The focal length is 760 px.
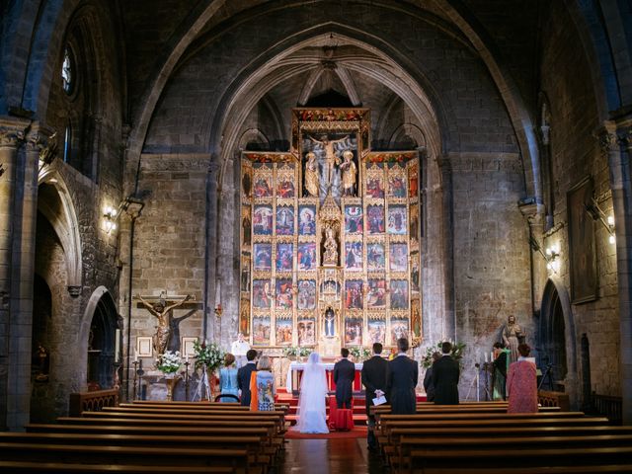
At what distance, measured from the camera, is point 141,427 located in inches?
372

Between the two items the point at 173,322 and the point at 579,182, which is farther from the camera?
the point at 173,322

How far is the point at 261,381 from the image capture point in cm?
1270

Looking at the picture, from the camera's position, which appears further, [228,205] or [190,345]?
[228,205]

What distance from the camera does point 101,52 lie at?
2039cm

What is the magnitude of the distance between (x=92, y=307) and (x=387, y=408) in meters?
9.21

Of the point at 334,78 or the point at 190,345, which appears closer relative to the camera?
the point at 190,345

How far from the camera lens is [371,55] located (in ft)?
84.5

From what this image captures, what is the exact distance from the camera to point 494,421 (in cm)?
970

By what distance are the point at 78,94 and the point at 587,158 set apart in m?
12.7

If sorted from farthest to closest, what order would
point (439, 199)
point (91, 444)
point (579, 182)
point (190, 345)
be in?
1. point (439, 199)
2. point (190, 345)
3. point (579, 182)
4. point (91, 444)

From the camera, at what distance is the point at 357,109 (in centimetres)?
2888

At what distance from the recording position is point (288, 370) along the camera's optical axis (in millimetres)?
25109

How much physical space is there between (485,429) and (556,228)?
1240 centimetres

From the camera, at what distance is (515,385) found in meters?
11.2

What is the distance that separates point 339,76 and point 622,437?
2266 cm

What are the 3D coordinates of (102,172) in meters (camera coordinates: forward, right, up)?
(20.25, -5.72, 1.73)

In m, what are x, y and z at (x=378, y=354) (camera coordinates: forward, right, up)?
(12.98, 1.08, -2.01)

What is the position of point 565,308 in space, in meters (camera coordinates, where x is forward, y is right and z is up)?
(18.92, 6.23, -1.79)

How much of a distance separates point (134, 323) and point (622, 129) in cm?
1392

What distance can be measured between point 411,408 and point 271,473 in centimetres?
237

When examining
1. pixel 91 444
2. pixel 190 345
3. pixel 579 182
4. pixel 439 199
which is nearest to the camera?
pixel 91 444

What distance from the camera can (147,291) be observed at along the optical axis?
2180 centimetres
